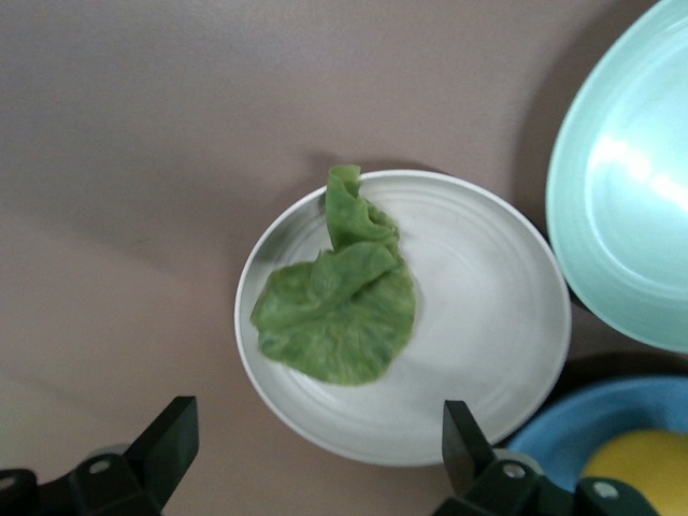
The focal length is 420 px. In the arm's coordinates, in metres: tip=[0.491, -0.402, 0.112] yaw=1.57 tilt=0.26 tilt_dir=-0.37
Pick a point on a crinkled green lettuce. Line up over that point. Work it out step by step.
Crinkled green lettuce: at (333, 316)
Going straight down, the gripper lands at: (345, 310)
Offset right in the picture ≈ -0.008 m
Offset up in the picture ≈ -0.005 m
Picture right, in the arm's axes = (cos(yaw), sin(yaw)) = (cos(1.57), sin(1.57)) = (0.001, 1.000)
Picture up, in the arm's axes = (-sin(yaw), cos(yaw)) = (-1.000, 0.001)
Move = offset right × picture right + offset up × picture up = -0.008 × (0.001, 1.000) + (-0.005) × (-1.000, 0.001) = (0.005, -0.008) m
Target = tip + move = (0.491, -0.402) + (0.005, -0.008) = (0.496, -0.410) m
Length of the move = √(0.005² + (-0.008)²) = 0.009 m
Lined up already (within 0.02 m)? 0.009 < 0.02, so yes
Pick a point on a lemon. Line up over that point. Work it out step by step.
Lemon: at (648, 459)
Going straight down, the gripper lands at: (345, 310)
Offset right in the picture ≈ 0.182 m
Offset up in the picture ≈ -0.083 m
Picture right, in the arm's axes = (cos(yaw), sin(yaw)) = (cos(1.57), sin(1.57)) = (0.001, 1.000)
Picture up, in the arm's axes = (-sin(yaw), cos(yaw)) = (-1.000, 0.001)
Move = offset right × picture right + offset up × picture up = 0.182 × (0.001, 1.000) + (-0.083) × (-1.000, 0.001) = (0.083, 0.182) m
Target = tip + move = (0.491, -0.402) + (0.083, 0.182) = (0.574, -0.220) m
Length of the move = √(0.083² + 0.182²) = 0.200 m
Lined up already (within 0.02 m)? 0.200 ≥ 0.02, so no
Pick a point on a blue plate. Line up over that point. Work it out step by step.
Blue plate: at (617, 183)
Going straight down, the gripper lands at: (345, 310)
Offset right in the picture ≈ 0.149 m
Offset up in the picture ≈ 0.077 m
Picture right, in the arm's axes = (cos(yaw), sin(yaw)) = (cos(1.57), sin(1.57)) = (0.001, 1.000)
Picture up, in the arm's axes = (-sin(yaw), cos(yaw)) = (-1.000, 0.001)
Move = offset right × picture right + offset up × picture up = 0.149 × (0.001, 1.000) + 0.077 × (-1.000, 0.001) = (-0.077, 0.149) m
Target = tip + move = (0.491, -0.402) + (-0.077, 0.149) = (0.414, -0.253) m
Length of the move = √((-0.077)² + 0.149²) = 0.168 m
Lined up already (within 0.02 m)? 0.168 ≥ 0.02, so no
